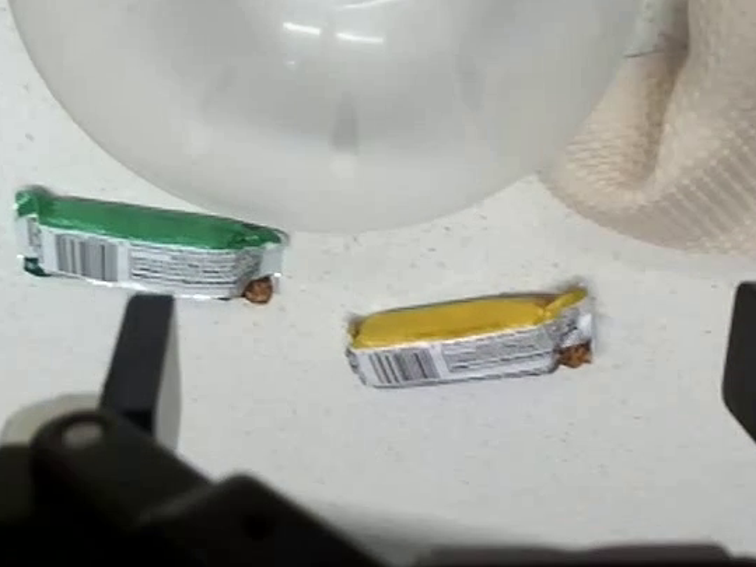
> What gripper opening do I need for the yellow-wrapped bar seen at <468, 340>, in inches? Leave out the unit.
1.7
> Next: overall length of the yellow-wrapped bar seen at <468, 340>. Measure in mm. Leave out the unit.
121
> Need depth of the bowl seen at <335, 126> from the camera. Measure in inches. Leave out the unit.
16.6
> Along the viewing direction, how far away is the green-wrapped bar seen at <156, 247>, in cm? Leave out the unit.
50.0
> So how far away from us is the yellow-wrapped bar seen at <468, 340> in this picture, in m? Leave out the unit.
0.501
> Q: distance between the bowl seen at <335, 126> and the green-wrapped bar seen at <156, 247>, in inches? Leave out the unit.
4.9
